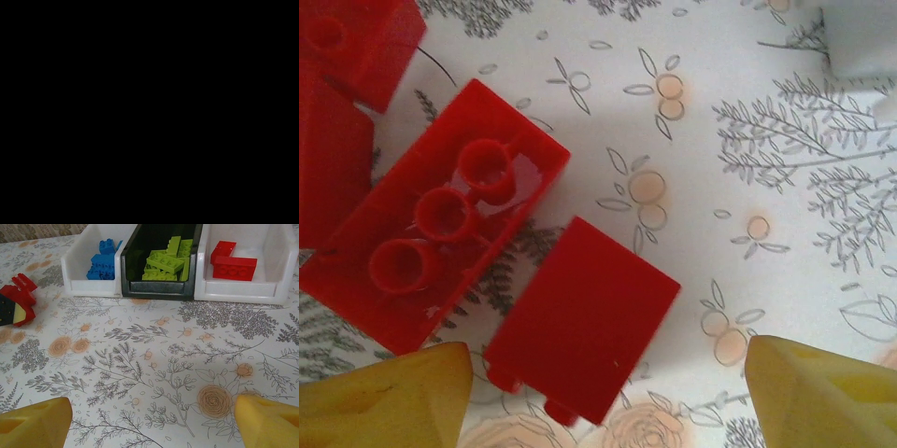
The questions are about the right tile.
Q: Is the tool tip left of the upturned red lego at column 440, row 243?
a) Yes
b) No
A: b) No
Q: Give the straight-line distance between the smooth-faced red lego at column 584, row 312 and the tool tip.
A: 1.7 centimetres
